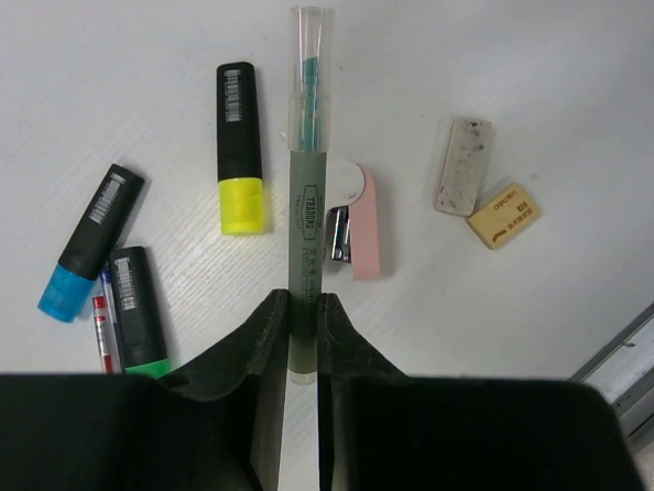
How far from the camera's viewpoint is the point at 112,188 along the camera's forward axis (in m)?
0.266

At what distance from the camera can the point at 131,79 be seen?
280mm

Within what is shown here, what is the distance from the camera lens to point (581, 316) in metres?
0.239

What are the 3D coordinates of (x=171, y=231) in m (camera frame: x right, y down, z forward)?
(-0.099, -0.009, 0.272)

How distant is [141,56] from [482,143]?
0.222 metres

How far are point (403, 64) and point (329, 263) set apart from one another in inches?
4.96

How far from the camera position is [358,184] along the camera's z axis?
232mm

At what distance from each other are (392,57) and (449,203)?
9.5 cm

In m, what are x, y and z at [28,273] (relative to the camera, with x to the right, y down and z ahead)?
(-0.203, 0.019, 0.285)

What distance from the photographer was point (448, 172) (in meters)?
0.240

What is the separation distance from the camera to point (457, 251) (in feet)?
0.817

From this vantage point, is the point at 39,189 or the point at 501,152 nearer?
the point at 501,152

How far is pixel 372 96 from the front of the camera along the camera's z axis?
0.258 m

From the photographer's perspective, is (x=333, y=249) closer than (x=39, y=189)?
Yes

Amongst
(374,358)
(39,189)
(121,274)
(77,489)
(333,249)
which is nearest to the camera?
(77,489)

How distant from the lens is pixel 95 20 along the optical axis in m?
0.285

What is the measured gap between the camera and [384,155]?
0.256m

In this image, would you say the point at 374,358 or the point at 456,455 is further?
the point at 374,358

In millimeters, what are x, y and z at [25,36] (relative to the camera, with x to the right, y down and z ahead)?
(-208, -144, 291)

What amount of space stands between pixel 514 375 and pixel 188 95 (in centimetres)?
26.0

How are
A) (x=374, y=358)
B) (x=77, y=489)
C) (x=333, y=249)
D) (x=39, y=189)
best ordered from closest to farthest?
(x=77, y=489) → (x=374, y=358) → (x=333, y=249) → (x=39, y=189)

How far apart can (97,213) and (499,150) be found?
245 millimetres

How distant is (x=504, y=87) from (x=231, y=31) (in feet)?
0.558
